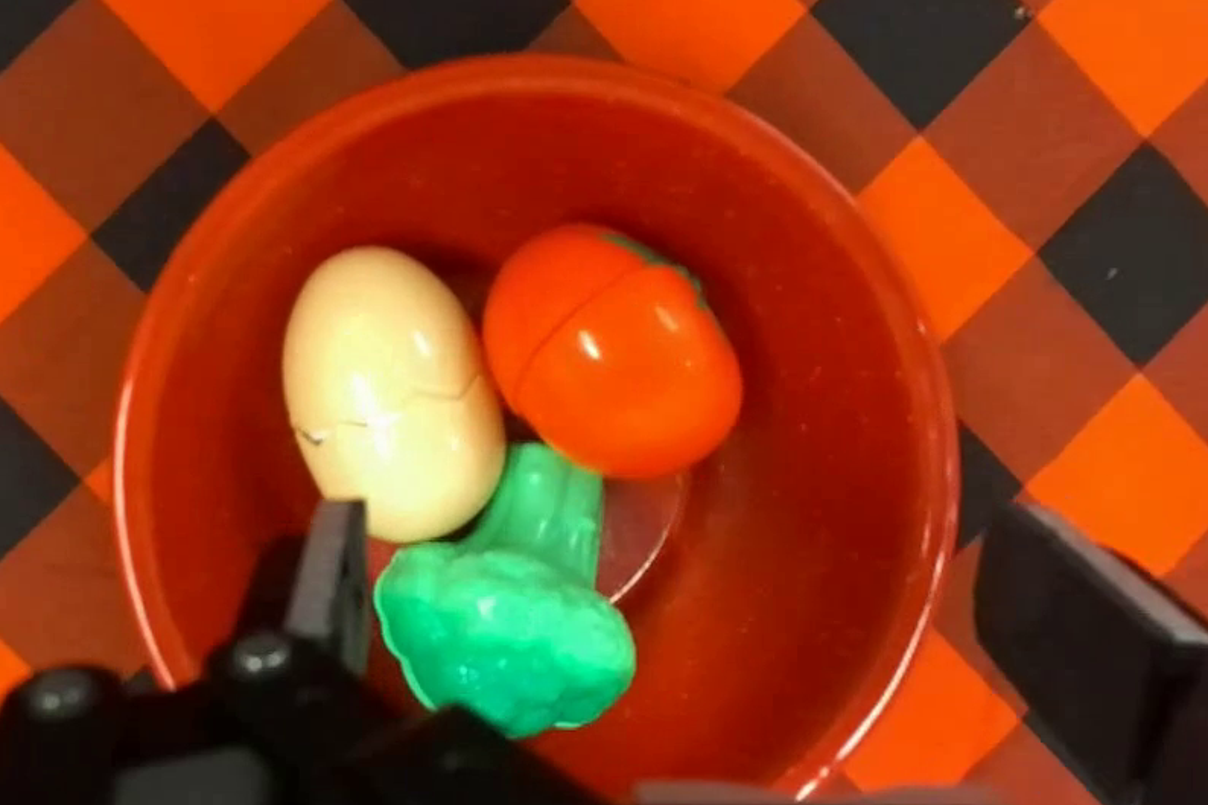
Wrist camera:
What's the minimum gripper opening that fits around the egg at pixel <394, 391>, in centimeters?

4.2

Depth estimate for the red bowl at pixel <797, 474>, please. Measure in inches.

9.7

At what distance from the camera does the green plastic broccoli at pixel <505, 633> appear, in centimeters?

21.4

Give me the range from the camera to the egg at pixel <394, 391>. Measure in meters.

0.227

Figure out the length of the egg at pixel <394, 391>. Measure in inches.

2.5

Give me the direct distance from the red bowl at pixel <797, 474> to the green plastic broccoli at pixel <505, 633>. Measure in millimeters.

79

